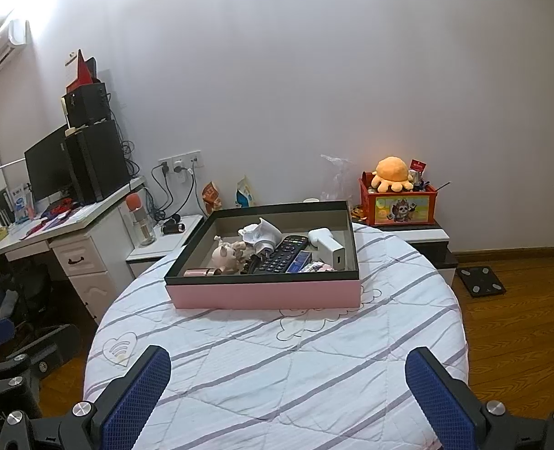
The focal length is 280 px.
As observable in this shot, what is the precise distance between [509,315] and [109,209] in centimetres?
205.2

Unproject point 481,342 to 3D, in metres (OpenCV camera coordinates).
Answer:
(0.930, 0.491, 0.943)

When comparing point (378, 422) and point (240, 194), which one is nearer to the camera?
point (378, 422)

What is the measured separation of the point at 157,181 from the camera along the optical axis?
1.446 meters

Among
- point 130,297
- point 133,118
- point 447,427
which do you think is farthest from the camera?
point 133,118

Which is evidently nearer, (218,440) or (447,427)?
(447,427)

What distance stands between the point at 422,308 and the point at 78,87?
1.514 metres

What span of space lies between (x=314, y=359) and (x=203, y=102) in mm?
1294

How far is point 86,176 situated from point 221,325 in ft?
3.808

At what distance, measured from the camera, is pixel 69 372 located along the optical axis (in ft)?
3.689

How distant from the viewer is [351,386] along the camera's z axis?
248 mm

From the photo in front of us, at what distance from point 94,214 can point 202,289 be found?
95.2 centimetres

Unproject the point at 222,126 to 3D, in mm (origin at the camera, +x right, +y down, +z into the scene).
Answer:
(-263, -490, 1305)

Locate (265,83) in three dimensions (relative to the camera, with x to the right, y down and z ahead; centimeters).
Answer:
(-5.9, -66.6, 120.0)

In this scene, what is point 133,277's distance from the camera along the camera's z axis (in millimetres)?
1261

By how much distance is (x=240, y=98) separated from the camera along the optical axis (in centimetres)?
123.7

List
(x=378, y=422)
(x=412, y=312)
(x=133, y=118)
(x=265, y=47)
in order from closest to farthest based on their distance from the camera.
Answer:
(x=378, y=422) < (x=412, y=312) < (x=265, y=47) < (x=133, y=118)

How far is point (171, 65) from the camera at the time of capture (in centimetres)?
117.5

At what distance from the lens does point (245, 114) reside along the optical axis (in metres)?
1.271

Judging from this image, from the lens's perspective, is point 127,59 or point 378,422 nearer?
point 378,422

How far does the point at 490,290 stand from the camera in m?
1.197

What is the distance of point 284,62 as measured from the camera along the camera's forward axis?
45.11 inches

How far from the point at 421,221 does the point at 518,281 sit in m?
0.887
